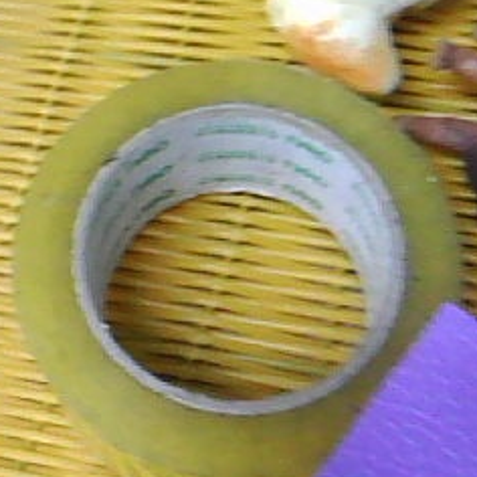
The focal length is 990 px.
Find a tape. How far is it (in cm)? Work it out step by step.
Position in the image: (215, 128)
Edges: (87, 427), (356, 97)
Apparent size = sqrt((356 - 87)**2 + (427 - 97)**2) = 426 px
Physical size ~ 11.0 cm
Depth = focal length * physical size / apparent size = 990 * 11.0 / 426 = 25.6 cm
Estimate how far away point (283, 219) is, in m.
0.305
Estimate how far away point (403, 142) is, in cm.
26.4
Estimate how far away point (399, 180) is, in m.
0.259
